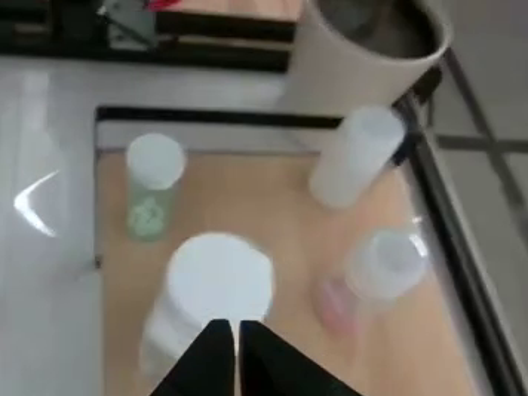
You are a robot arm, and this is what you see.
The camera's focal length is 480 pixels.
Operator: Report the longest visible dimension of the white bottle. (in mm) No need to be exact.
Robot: 65
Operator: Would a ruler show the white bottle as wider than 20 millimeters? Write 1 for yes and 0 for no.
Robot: 1
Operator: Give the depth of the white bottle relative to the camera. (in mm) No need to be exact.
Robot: 261
